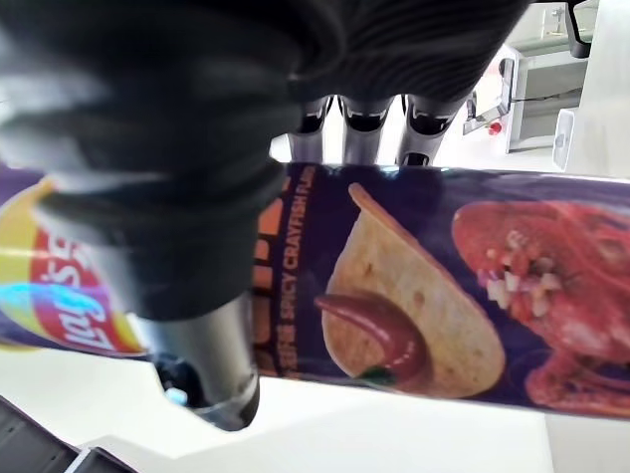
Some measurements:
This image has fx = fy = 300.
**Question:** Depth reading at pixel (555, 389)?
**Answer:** 7.6 centimetres

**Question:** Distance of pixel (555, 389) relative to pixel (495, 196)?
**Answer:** 5.1 centimetres

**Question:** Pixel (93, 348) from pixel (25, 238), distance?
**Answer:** 3.8 centimetres

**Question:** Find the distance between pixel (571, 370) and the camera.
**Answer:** 7.4 centimetres

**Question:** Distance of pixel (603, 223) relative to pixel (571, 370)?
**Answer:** 3.7 centimetres

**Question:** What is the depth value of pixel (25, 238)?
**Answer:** 8.3 centimetres

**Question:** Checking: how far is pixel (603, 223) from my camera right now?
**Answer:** 7.7 centimetres

